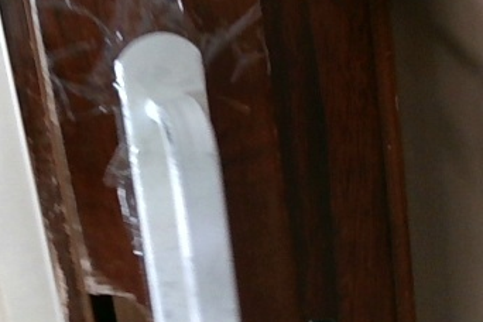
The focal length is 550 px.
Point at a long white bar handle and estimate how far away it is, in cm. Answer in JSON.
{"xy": [173, 151], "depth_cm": 17.2}
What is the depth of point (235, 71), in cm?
20.2
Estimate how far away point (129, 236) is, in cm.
20.4
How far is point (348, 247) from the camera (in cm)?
32.8
